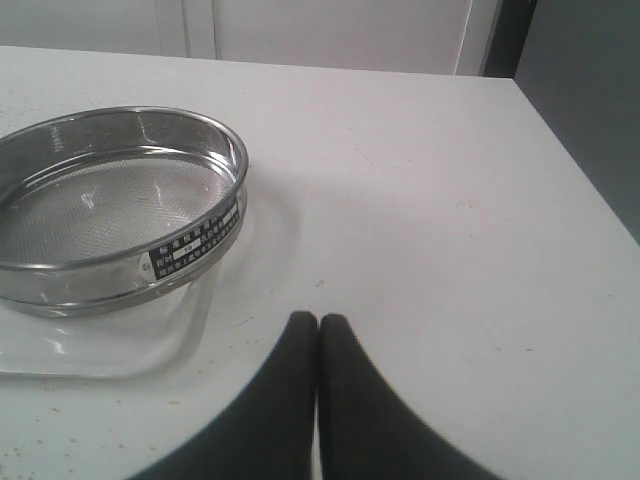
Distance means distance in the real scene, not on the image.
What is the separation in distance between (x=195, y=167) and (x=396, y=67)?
0.473m

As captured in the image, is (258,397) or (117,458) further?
(117,458)

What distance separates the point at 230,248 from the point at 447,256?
169 mm

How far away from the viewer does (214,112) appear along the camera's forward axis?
1.867 feet

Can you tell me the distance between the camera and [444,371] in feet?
0.983

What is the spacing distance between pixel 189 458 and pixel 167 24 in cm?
81.7

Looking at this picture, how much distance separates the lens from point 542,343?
0.320 m

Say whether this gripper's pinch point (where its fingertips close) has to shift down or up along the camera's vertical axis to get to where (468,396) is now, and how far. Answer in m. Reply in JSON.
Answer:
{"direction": "down", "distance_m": 0.071}

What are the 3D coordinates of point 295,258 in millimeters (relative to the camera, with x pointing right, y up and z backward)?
(-18, -31, -376)

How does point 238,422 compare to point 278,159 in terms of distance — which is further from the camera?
point 278,159

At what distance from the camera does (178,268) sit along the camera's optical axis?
0.314m

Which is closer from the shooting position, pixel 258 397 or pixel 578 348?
pixel 258 397

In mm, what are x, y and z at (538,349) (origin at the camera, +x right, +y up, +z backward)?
(140, -84, -316)

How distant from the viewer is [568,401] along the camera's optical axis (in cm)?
28.7

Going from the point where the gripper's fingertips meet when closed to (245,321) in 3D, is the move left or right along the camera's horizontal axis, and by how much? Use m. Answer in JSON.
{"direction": "left", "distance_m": 0.047}

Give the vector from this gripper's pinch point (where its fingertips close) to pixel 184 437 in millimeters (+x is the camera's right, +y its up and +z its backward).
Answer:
(-70, -84, -142)

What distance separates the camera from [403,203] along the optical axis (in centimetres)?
43.8

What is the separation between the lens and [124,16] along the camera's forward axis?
77.1 centimetres

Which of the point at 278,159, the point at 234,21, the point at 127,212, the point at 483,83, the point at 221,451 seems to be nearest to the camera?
the point at 221,451

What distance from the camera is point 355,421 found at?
7.3 cm

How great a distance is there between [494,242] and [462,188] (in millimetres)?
79

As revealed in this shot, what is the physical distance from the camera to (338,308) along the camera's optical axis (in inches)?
13.27

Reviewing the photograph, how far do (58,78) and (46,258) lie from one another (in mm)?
366

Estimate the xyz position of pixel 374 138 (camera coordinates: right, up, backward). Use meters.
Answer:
(0.061, 0.087, -0.534)

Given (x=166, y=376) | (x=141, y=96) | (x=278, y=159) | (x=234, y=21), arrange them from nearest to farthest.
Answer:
(x=166, y=376)
(x=278, y=159)
(x=141, y=96)
(x=234, y=21)

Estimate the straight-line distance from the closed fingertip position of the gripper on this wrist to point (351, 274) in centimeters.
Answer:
24.6

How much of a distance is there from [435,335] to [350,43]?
0.580 metres
